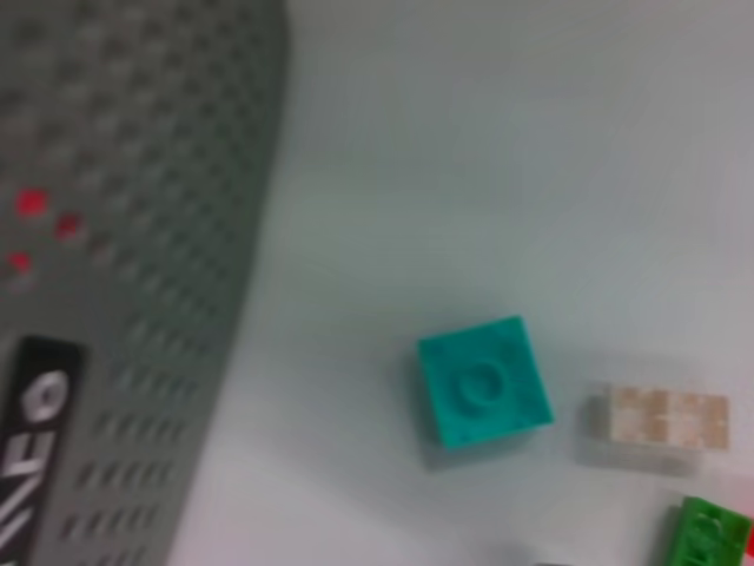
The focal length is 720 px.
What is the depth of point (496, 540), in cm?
20.3
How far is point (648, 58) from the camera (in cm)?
22.7
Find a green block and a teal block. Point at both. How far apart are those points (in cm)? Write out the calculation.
Green block: pixel (713, 533), depth ~ 19.2 cm
Teal block: pixel (488, 395), depth ~ 20.4 cm
Difference across the image ~ 6.7 cm
Depth difference = 20.4 - 19.2 = 1.2 cm
Total distance = sqrt(difference across the image**2 + depth difference**2) = sqrt(6.7**2 + 1.2**2) = 6.8 cm
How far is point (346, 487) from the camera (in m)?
0.209
